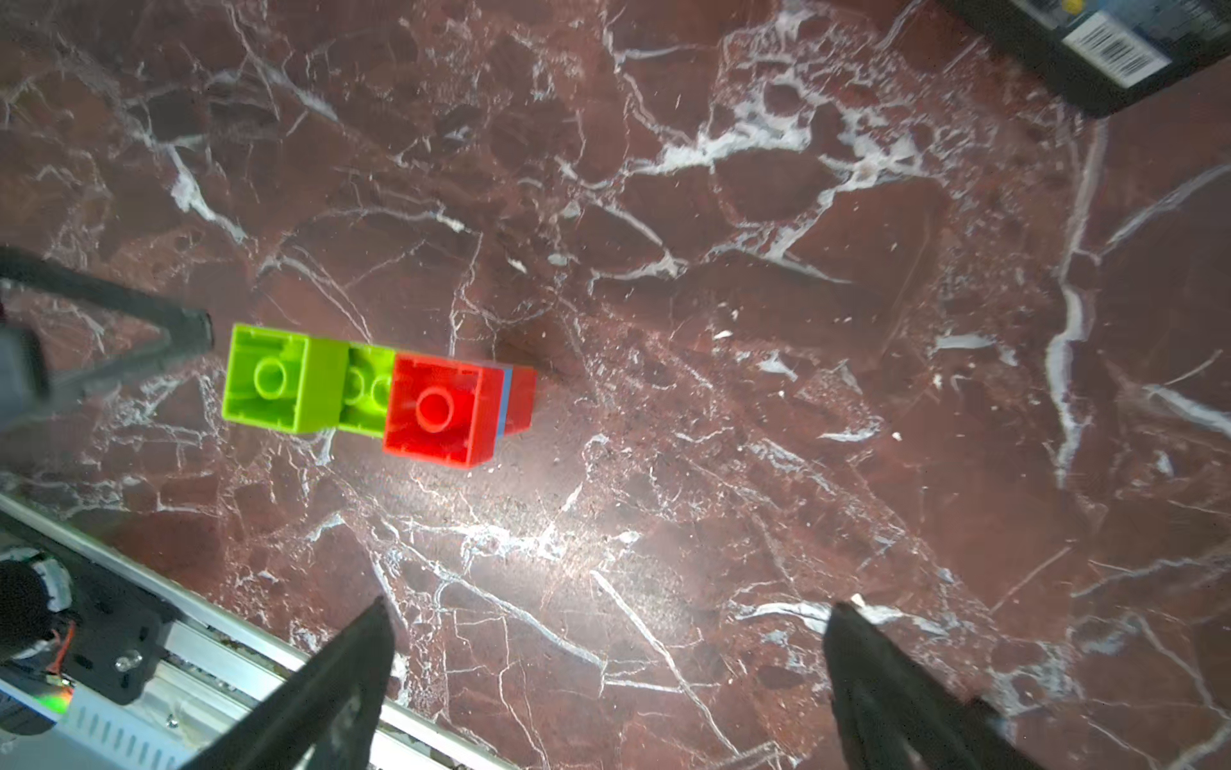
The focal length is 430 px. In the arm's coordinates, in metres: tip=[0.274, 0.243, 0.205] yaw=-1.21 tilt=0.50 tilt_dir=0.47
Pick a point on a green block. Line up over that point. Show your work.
Green block: pixel (373, 394)
Spot straight below the gripper: (624, 471)
Gap right in the image: about -0.092 m
Gap up in the image: about 0.048 m
Image right, in the arm's axes = (cos(yaw), sin(yaw)) = (cos(-1.21), sin(-1.21)) = (0.353, -0.936)
Image up, in the arm's axes = (-sin(yaw), cos(yaw)) = (0.936, 0.353)
Move = gap right * image right + gap up * image up = -0.092 * (0.353, -0.936) + 0.048 * (0.936, 0.353) = (0.012, 0.103) m
New position = tip + move = (0.274, 0.243) + (0.012, 0.103) = (0.286, 0.346) m
Distance to move = sqrt(0.012^2 + 0.103^2) = 0.104 m
Lined up to begin with (within 0.02 m)? 0.104 >= 0.02, so no
